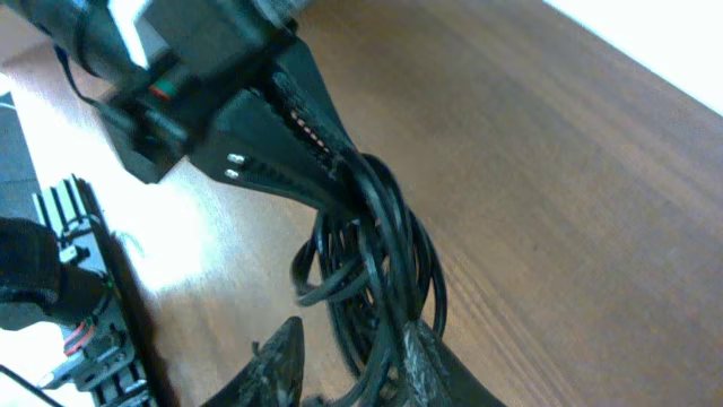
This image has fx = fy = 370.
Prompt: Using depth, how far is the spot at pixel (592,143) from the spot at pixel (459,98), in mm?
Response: 181mm

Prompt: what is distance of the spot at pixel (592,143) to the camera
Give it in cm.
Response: 46.9cm

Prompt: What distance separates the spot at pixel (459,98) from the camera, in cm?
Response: 52.1cm

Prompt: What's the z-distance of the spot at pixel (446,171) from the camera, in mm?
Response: 475mm

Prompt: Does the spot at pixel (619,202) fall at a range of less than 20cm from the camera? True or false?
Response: False

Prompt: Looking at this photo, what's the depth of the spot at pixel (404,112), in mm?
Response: 521mm

